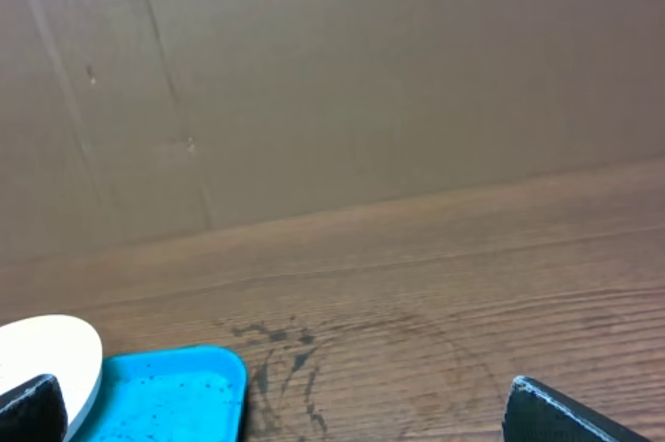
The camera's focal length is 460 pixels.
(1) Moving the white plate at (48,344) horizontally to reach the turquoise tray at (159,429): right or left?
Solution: right
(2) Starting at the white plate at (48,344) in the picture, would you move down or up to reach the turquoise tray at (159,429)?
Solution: down
